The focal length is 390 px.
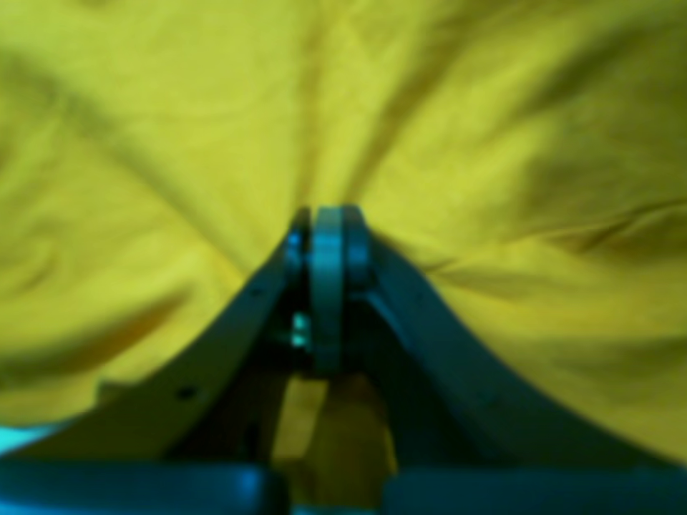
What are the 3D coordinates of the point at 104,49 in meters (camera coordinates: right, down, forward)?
(-0.080, -0.070, 0.129)

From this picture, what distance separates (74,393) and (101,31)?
12.2cm

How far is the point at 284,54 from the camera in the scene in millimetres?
124

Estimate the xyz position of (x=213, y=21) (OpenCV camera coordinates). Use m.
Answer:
(-0.043, -0.077, 0.128)

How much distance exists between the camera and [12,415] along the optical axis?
0.13m

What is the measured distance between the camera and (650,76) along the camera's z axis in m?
0.11

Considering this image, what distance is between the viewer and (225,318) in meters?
0.07

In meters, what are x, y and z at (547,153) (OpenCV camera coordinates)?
(0.057, -0.029, 0.112)

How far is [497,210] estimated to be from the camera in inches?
4.46

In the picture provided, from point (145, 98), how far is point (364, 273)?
98 millimetres

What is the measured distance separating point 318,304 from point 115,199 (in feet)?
0.28

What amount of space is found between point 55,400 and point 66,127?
91 millimetres

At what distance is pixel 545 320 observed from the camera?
10.9cm

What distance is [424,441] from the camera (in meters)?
0.07

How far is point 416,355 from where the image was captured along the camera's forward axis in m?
0.07

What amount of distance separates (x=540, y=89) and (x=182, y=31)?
0.11 meters

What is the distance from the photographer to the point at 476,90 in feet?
0.38

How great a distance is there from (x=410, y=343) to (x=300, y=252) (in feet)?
0.12
